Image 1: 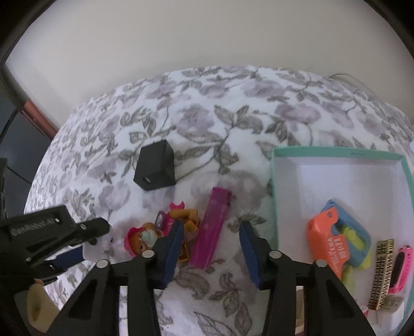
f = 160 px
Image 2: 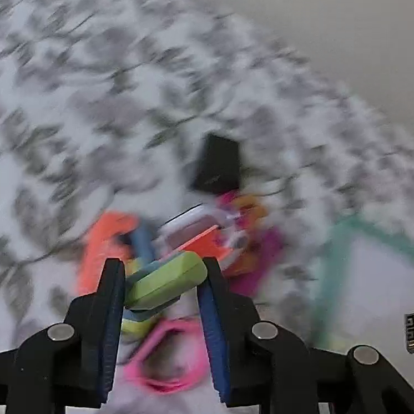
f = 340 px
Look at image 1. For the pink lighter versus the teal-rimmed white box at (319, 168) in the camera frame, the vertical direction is down.
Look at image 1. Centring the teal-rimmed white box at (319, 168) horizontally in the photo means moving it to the left.
